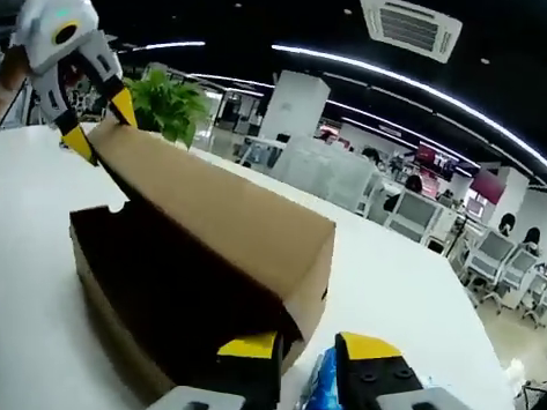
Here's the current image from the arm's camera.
From this vantage point, how far off is point [473, 310]?
[A] 68.3 cm
[B] 32.2 cm
[C] 99.4 cm
[D] 46.9 cm
Answer: [D]
The box at pixel [160, 318] closer than 46 cm to the lens?
[A] No
[B] Yes
Answer: [B]
Which is farther from the spot the photo was taken from, the potted plant at pixel [171, 104] or point [495, 166]?
[A] point [495, 166]
[B] the potted plant at pixel [171, 104]
Answer: [A]
Which is further into the scene, point [374, 295] or point [468, 150]?
[A] point [468, 150]
[B] point [374, 295]
Answer: [A]
Could you estimate how far point [323, 405] is from the camera?
[A] 25.0 cm
[B] 42.3 cm
[C] 8.7 cm
[D] 14.7 cm
Answer: [D]
